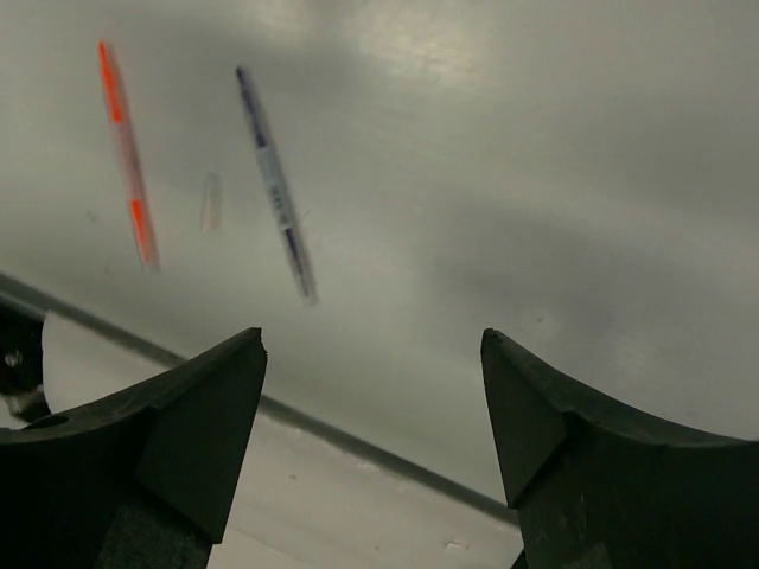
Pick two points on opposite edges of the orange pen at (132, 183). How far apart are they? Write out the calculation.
Physical span ~ 14.3 cm
Opposite edges: (104, 42), (149, 267)
Span in the image = sqrt((149 - 104)**2 + (267 - 42)**2) = 229 px
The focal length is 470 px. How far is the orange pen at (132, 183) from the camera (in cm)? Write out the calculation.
Distance = focal length * physical span / span in the image = 470 * 14.3 / 229 = 29.3 cm
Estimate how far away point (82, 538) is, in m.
0.066
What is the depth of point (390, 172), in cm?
25.6
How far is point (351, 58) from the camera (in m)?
0.240
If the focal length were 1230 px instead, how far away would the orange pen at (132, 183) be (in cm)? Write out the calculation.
Distance = focal length * physical span / span in the image = 1230 * 14.3 / 229 = 76.8 cm
